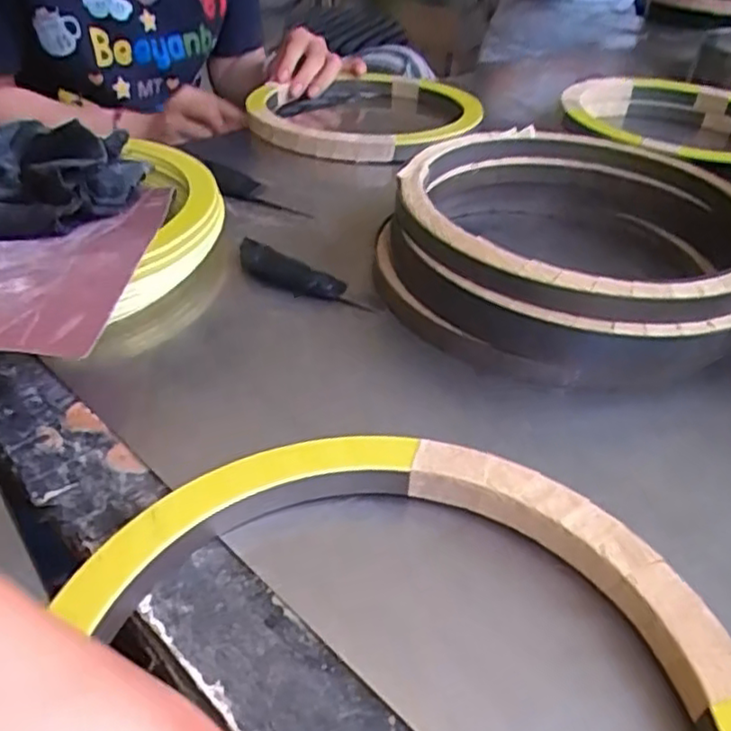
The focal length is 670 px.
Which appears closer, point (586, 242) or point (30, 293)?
point (30, 293)

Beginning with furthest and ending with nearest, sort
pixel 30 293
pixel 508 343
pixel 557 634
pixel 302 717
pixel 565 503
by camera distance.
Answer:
pixel 508 343 > pixel 30 293 > pixel 565 503 > pixel 557 634 > pixel 302 717

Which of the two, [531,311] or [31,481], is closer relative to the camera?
[31,481]

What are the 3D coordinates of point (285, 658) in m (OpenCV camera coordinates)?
(-0.027, 0.099, 0.226)

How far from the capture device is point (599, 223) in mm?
528

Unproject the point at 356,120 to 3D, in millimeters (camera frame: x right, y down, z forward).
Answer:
(-9, -267, 727)

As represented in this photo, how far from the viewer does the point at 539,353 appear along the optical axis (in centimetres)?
34.6

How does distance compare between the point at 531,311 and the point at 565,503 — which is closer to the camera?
the point at 565,503

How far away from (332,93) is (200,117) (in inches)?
5.70

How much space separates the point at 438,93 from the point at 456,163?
278mm

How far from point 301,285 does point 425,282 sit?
82 millimetres

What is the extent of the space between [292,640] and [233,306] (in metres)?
0.226

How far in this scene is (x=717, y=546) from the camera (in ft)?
0.889

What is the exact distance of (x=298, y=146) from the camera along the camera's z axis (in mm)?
547

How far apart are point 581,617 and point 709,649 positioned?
0.137 feet

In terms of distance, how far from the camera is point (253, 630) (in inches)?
9.16

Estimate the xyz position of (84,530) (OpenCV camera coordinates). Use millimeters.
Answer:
(-110, 65, 261)

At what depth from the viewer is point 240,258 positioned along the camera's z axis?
427 millimetres

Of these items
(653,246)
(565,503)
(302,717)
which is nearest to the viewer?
(302,717)

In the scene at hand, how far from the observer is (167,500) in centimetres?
25.4

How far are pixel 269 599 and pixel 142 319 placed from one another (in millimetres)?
197

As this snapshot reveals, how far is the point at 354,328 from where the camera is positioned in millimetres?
387

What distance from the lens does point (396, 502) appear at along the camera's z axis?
28.3 cm
